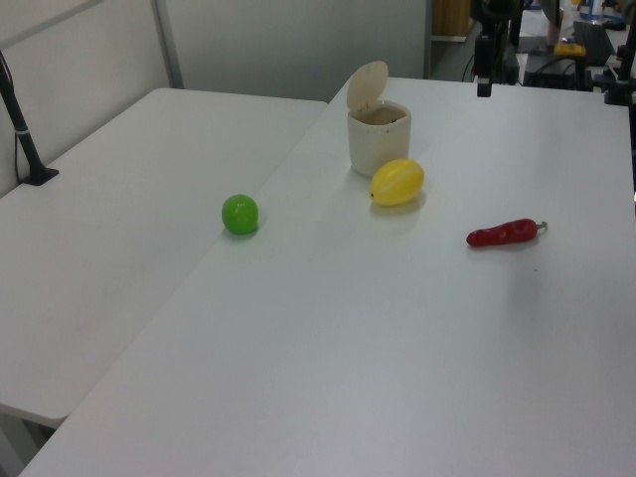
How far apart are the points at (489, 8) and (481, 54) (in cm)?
6.6
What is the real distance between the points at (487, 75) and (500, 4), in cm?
10.2
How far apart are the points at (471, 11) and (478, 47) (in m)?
0.065
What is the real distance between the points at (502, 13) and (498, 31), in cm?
3.7
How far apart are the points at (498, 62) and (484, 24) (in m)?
0.122
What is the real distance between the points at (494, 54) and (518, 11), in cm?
6.9
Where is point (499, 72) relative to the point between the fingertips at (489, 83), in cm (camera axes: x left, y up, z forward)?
-2.4, 2.7, 2.6
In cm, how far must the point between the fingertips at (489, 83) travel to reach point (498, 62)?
4.9
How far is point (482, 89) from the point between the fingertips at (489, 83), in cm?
5.6
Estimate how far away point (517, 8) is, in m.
0.917
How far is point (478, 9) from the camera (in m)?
0.919
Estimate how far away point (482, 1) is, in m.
0.907
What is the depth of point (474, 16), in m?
0.932
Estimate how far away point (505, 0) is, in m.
0.898
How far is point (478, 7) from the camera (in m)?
0.918
